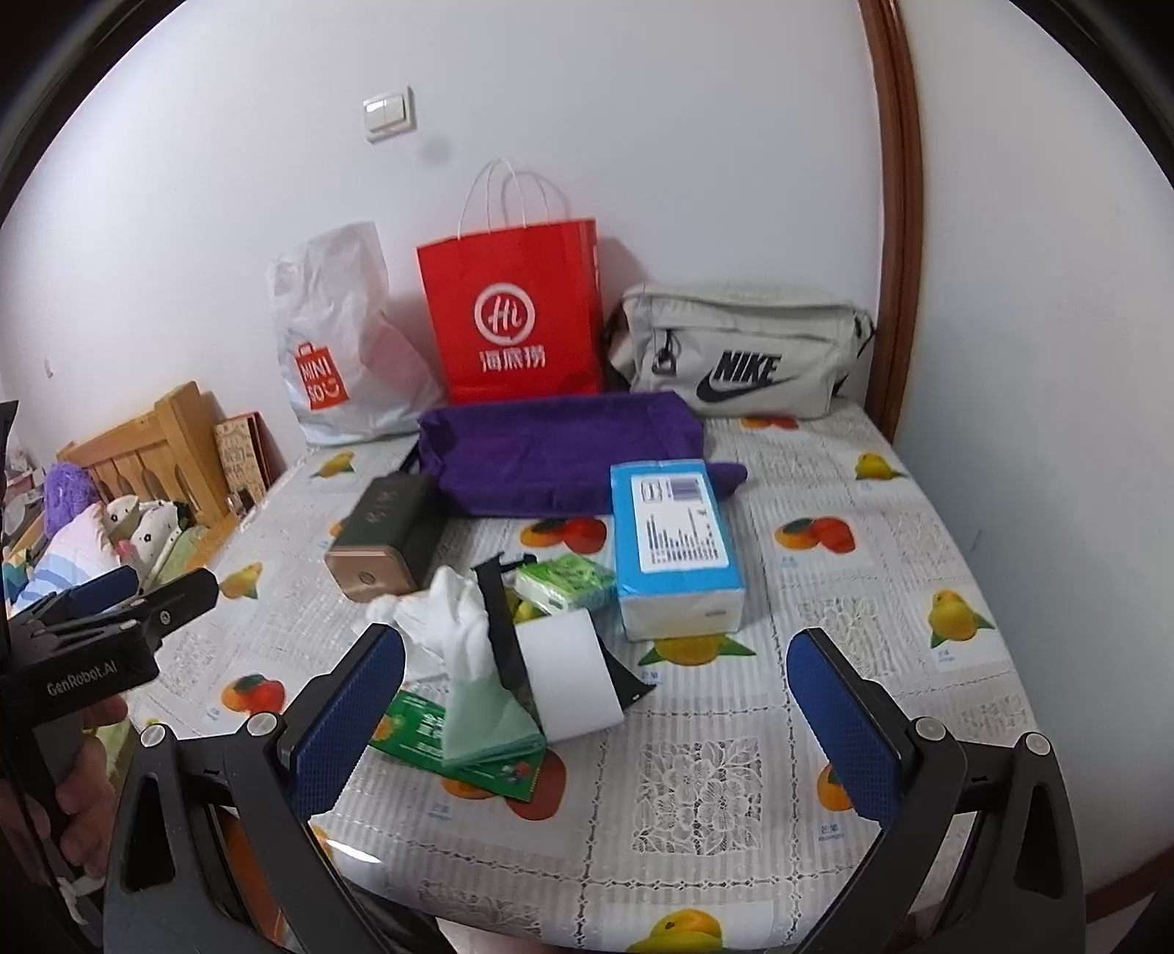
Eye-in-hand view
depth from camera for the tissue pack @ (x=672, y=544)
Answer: Close to 33.1 centimetres.
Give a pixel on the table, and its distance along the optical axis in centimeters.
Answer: (x=734, y=808), 21.7 centimetres
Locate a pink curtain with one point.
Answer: I can't spot any pink curtain.
